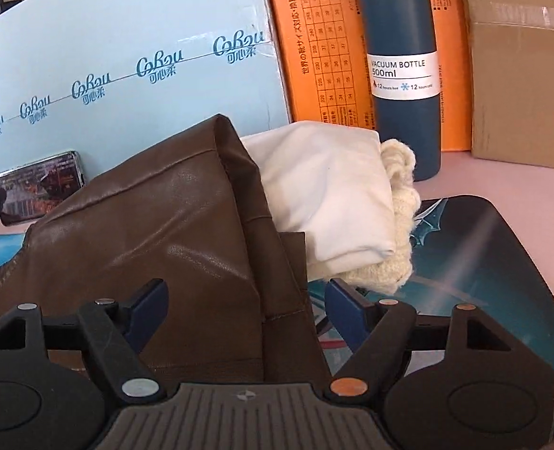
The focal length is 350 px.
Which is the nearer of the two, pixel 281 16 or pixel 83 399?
pixel 83 399

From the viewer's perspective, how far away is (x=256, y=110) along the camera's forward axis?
373mm

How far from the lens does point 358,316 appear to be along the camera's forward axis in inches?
4.18

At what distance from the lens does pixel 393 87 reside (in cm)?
27.8

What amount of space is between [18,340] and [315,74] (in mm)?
355

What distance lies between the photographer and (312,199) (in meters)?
0.19

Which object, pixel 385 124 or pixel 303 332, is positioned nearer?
pixel 303 332

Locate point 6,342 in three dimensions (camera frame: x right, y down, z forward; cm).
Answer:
(-6.3, 3.0, 6.2)

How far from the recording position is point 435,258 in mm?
222

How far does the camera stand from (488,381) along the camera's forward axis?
5.4cm

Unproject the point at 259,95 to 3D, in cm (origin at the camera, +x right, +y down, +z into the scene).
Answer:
(-1.7, -13.9, 36.4)

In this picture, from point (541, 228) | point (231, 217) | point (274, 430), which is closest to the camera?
point (274, 430)

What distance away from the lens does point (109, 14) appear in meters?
0.30

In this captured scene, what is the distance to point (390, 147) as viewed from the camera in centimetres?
26.1

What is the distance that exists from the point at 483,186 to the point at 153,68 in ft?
1.17

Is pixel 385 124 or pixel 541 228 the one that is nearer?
pixel 541 228

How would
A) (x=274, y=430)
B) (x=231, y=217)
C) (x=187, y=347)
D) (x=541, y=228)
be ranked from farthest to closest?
(x=541, y=228) → (x=231, y=217) → (x=187, y=347) → (x=274, y=430)

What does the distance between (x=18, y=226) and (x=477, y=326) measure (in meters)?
0.51

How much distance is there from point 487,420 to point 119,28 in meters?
0.41

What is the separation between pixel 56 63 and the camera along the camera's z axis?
32.3 cm

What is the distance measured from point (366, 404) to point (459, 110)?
363 mm

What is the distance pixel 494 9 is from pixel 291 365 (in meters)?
0.33

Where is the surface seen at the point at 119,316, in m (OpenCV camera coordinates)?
(-0.043, 0.026, 0.091)
